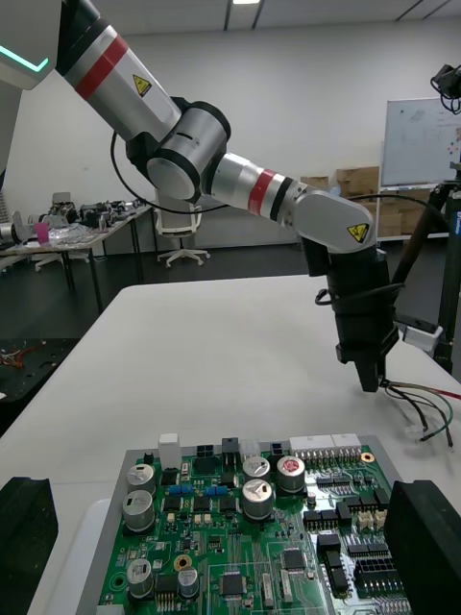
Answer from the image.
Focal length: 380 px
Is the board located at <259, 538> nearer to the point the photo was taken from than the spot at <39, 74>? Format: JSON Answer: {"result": true}
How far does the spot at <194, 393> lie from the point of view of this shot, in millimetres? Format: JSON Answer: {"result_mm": 621}
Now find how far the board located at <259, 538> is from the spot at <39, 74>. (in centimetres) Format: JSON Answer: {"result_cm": 39.9}
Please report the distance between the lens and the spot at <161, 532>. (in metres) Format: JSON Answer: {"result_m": 0.220}
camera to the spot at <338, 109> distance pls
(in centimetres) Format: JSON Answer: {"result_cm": 445.7}
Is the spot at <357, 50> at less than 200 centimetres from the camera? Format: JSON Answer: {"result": false}
